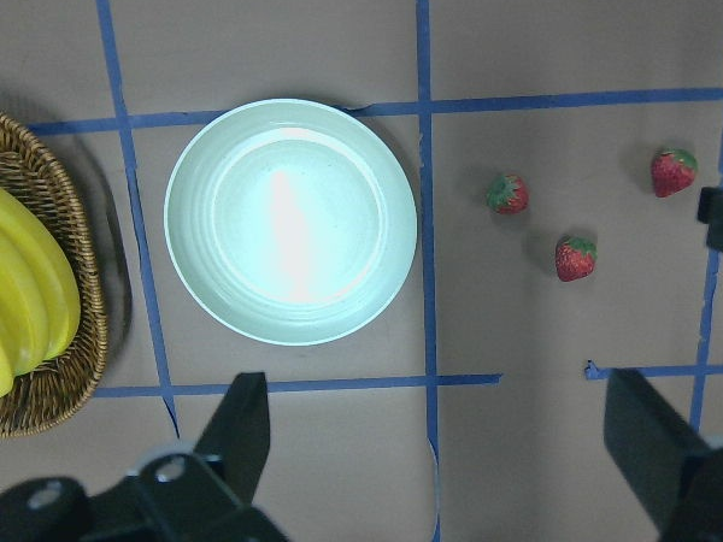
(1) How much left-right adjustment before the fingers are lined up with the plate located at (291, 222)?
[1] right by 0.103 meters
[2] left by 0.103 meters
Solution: [2] left by 0.103 meters
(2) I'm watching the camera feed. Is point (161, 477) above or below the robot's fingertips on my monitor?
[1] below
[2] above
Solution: [1] below
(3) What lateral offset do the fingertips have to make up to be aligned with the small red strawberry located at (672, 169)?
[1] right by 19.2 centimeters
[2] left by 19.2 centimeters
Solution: [1] right by 19.2 centimeters
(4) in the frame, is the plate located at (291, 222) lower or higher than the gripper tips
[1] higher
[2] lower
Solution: [1] higher
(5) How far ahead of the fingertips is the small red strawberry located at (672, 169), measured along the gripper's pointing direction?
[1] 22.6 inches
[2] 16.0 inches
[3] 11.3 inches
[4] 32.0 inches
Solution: [3] 11.3 inches
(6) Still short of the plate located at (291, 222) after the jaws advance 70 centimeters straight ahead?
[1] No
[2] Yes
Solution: [1] No
